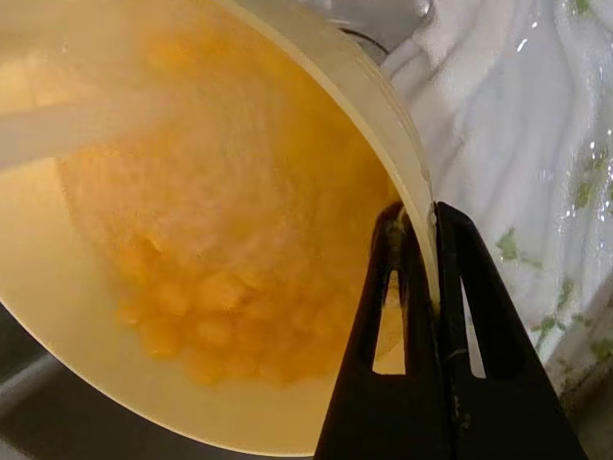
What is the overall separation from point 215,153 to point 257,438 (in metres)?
0.099

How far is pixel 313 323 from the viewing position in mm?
184

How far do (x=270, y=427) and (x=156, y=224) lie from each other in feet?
0.283

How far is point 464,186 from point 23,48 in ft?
0.879

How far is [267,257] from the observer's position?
189mm

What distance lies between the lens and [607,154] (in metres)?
0.297

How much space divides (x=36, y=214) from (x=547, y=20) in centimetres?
28.0

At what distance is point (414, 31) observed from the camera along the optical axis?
1.061 ft

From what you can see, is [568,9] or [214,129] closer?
[214,129]

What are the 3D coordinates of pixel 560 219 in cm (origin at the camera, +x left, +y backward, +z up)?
(-17.0, -32.3, 0.7)

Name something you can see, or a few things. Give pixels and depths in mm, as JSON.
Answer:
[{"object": "pale yellow bowl", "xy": [23, 272], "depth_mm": 194}]

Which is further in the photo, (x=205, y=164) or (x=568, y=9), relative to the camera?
(x=568, y=9)

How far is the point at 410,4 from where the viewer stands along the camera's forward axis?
31.8 cm

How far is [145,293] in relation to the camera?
20.7cm

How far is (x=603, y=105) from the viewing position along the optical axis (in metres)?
0.289

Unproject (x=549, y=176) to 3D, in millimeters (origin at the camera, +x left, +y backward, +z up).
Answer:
(-159, -318, 35)

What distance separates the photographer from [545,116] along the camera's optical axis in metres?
0.307
